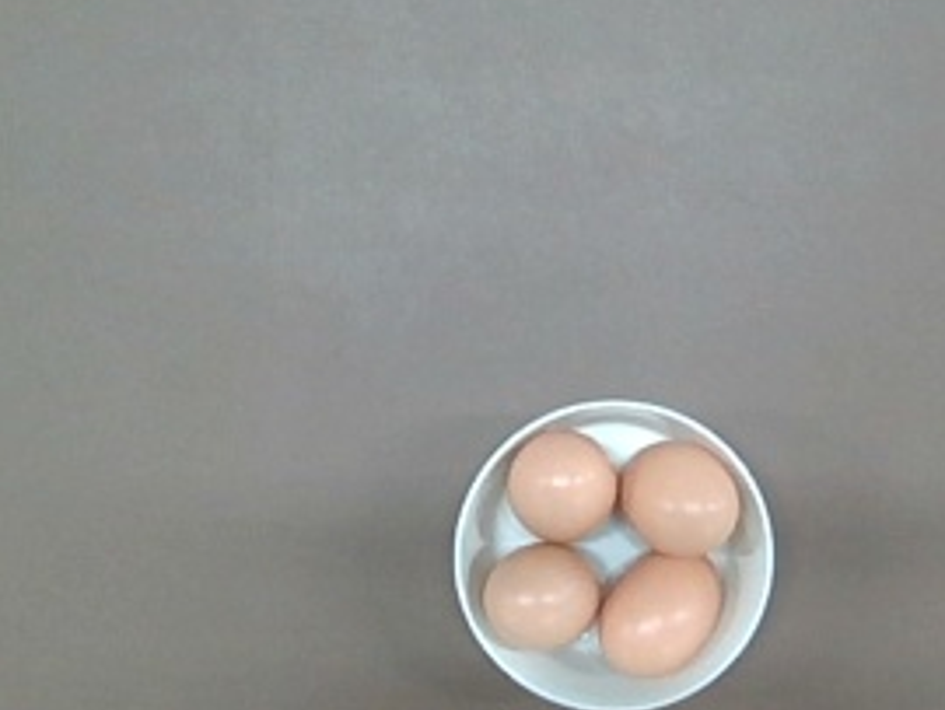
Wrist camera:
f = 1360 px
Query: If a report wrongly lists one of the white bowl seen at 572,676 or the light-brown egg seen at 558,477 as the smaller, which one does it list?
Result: the white bowl
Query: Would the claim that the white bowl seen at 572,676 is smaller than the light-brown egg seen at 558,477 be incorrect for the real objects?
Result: yes
